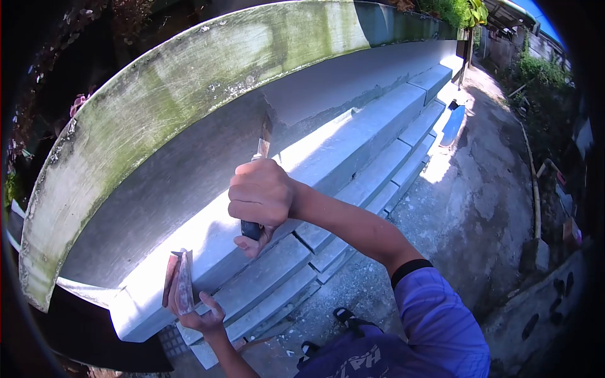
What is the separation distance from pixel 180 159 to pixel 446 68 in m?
1.242

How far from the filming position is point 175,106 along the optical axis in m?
0.117

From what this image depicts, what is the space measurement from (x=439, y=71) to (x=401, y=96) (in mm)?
501

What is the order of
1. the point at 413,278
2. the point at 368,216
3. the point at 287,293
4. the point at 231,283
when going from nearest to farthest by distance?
the point at 413,278 → the point at 368,216 → the point at 231,283 → the point at 287,293

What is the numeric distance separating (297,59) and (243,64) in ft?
0.199

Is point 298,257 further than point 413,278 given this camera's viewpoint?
Yes

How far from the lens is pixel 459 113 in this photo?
151.3cm

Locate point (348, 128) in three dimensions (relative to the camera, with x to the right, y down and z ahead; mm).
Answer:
(106, -142, 421)

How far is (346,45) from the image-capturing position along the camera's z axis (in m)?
0.189

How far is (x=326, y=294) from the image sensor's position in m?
1.323

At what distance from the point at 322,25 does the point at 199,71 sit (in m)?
0.137

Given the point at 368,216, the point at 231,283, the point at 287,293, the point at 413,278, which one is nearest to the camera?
the point at 413,278

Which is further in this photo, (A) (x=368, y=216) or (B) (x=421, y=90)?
(B) (x=421, y=90)

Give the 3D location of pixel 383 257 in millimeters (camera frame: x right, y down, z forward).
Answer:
(139, 116, 300)

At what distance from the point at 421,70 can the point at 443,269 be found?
156.1 centimetres

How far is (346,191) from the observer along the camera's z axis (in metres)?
0.650

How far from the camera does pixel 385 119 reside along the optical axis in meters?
0.427

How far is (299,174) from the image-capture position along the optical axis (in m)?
0.359

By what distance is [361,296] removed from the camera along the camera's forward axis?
1.290 meters

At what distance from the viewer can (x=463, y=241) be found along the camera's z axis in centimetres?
129.9

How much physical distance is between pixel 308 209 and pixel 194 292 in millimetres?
231

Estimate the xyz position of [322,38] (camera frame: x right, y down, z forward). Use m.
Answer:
(0.022, -0.167, 0.164)
